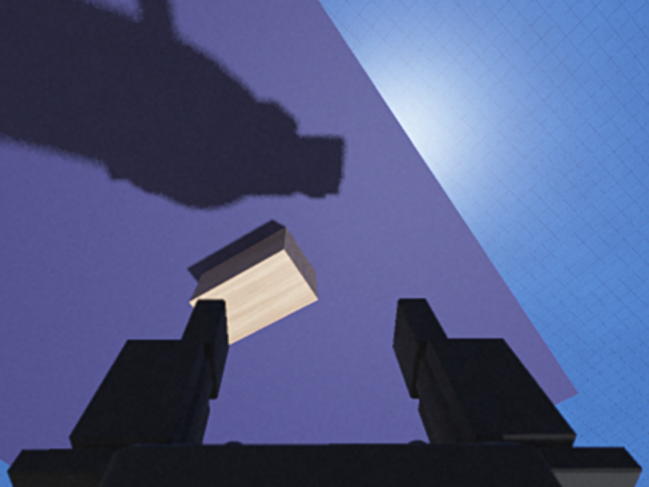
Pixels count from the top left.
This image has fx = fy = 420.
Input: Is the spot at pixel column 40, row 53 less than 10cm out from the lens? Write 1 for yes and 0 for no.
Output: 0
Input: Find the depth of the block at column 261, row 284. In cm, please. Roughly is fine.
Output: 23cm
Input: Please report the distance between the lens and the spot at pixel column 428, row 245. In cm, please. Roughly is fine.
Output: 26cm
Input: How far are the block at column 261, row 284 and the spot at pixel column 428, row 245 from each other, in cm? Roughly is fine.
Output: 11cm
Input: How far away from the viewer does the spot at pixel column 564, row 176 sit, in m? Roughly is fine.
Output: 0.25m
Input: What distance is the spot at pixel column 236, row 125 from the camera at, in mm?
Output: 229mm
